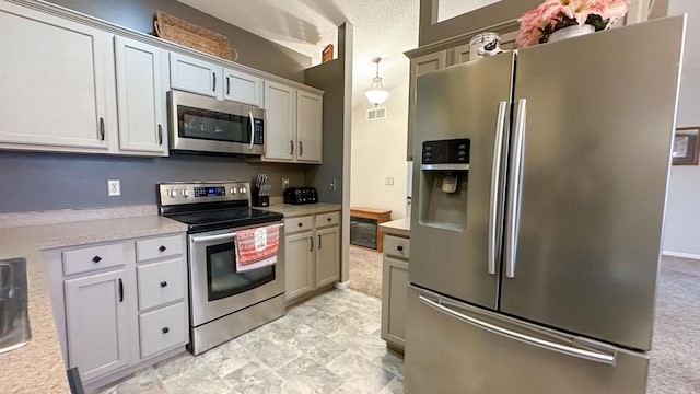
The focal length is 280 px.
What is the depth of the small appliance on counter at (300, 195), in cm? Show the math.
Opposite edges: (283, 196), (318, 195)
True size ~ 40.8 cm
Size in the image = sqrt((318 - 283)**2 + (196 - 195)**2) = 35 px
Depth = focal length * true size / size in the image = 280 * 40.8 / 35 = 326.4 cm
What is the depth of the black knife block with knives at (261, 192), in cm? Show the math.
Opposite edges: (262, 173), (260, 206)
True size ~ 35.6 cm
Size in the image = sqrt((262 - 260)**2 + (206 - 173)**2) = 33 px
Depth = focal length * true size / size in the image = 280 * 35.6 / 33 = 302.1 cm
